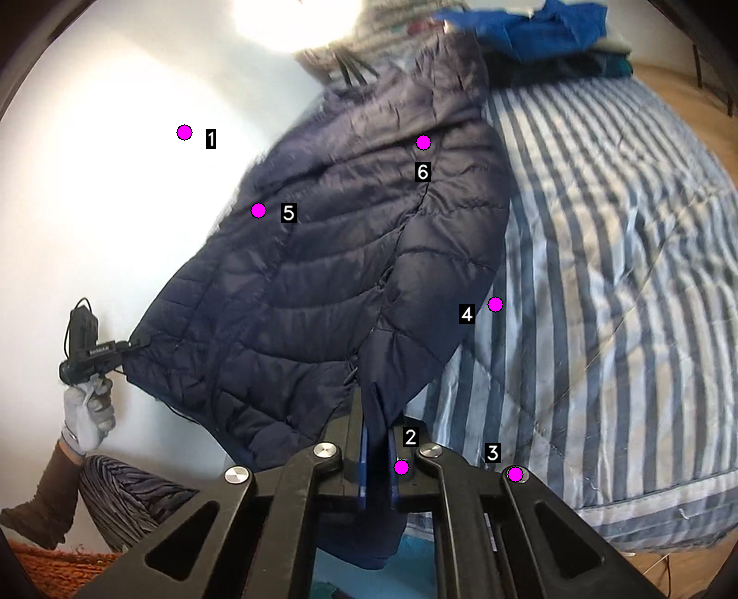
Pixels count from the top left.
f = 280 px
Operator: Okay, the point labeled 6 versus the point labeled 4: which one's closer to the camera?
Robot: point labeled 4
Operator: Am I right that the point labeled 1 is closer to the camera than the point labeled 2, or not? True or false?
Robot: False.
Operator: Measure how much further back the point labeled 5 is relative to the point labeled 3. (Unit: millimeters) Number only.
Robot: 365
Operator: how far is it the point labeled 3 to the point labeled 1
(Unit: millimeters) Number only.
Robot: 879
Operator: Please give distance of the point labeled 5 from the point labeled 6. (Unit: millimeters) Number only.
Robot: 292
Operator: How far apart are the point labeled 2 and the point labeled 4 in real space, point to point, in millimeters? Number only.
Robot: 156
